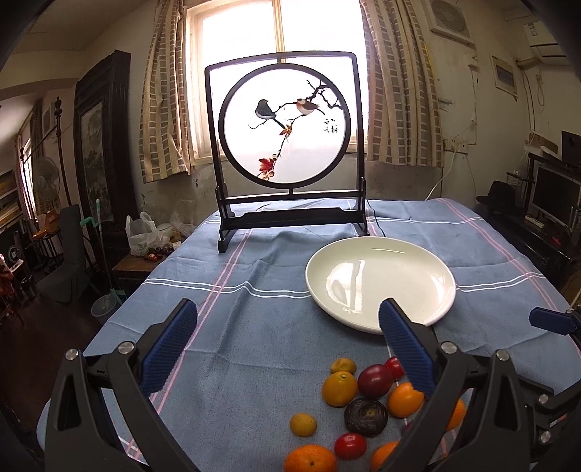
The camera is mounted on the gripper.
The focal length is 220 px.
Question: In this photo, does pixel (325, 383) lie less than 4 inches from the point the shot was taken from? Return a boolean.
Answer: False

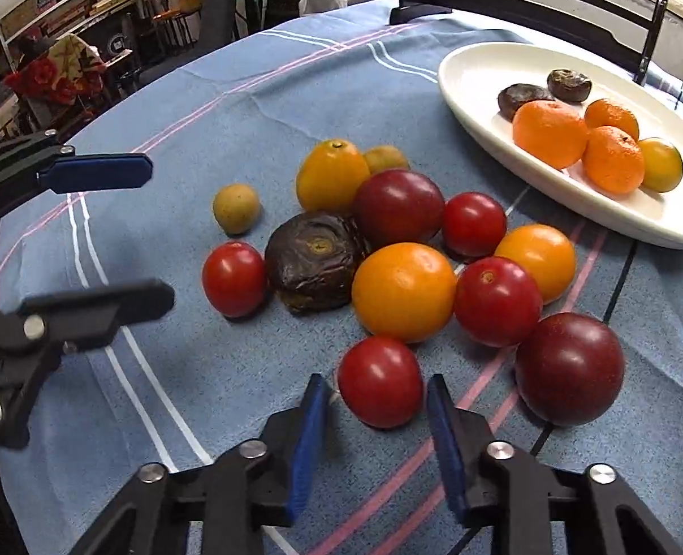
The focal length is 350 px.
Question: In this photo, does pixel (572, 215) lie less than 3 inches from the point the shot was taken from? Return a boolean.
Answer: False

